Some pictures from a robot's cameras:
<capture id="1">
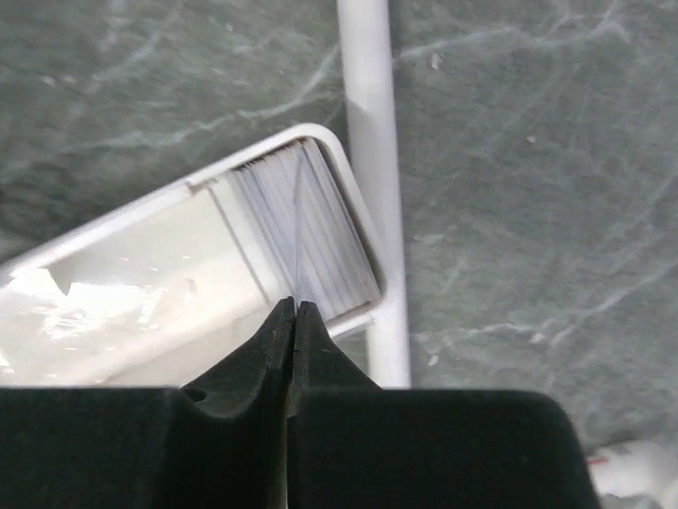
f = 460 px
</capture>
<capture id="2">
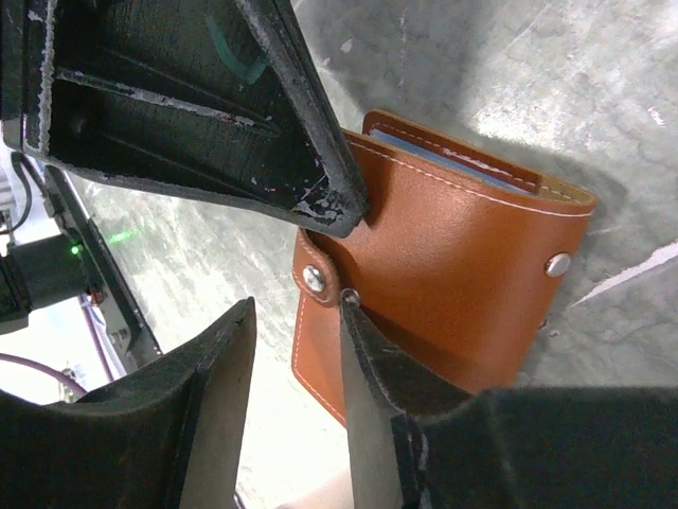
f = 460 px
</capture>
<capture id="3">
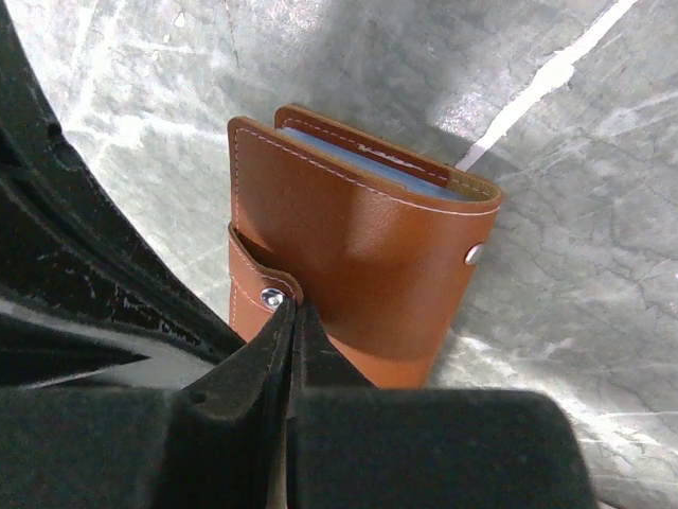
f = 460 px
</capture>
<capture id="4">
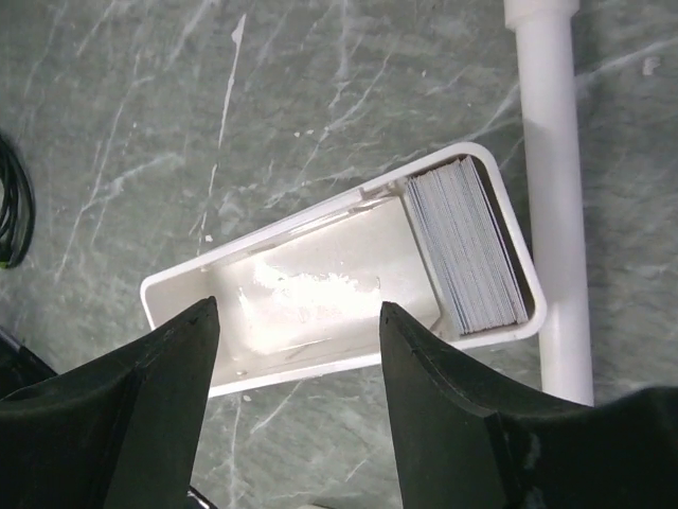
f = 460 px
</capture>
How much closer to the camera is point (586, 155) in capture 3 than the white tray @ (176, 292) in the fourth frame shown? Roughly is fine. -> 0.25m
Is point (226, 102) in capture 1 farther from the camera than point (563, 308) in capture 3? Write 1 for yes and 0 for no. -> 1
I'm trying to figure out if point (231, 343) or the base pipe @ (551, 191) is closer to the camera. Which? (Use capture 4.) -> The base pipe @ (551, 191)
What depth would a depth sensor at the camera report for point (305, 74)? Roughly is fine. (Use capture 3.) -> 0.13m
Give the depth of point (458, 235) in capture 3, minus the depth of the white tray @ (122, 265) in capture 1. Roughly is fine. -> -0.15m
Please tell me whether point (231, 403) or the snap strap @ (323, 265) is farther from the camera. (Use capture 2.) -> The snap strap @ (323, 265)
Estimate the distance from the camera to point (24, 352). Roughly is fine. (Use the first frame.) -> 0.26m
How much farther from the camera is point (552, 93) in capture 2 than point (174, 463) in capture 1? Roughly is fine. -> 0.07m
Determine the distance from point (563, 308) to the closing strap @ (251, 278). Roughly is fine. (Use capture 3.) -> 0.09m
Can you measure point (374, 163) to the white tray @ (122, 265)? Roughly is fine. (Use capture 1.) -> 0.15m
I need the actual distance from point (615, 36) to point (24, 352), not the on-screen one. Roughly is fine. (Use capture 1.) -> 0.40m
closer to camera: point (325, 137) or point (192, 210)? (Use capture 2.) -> Point (325, 137)
